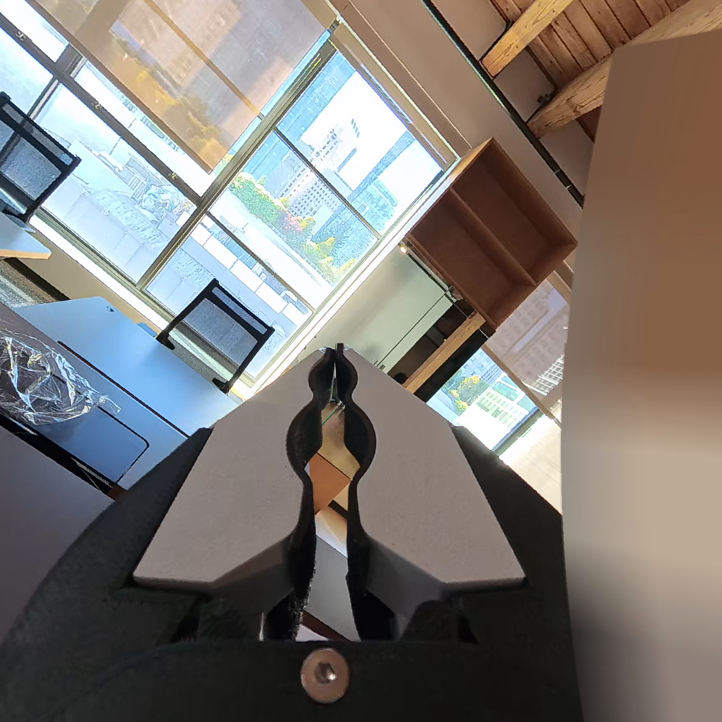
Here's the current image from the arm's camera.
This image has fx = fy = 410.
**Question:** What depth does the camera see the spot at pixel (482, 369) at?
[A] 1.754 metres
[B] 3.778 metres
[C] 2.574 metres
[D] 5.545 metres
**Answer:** B

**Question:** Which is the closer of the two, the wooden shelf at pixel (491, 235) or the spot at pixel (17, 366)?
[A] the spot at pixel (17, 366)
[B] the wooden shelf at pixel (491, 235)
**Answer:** A

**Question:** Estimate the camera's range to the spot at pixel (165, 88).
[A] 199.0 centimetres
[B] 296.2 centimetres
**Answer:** B

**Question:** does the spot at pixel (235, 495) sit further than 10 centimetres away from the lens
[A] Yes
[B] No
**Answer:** B

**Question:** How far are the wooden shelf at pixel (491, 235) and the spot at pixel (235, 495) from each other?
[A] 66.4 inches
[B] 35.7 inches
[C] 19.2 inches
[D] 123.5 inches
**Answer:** D

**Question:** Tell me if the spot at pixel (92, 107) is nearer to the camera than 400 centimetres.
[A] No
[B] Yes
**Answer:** B

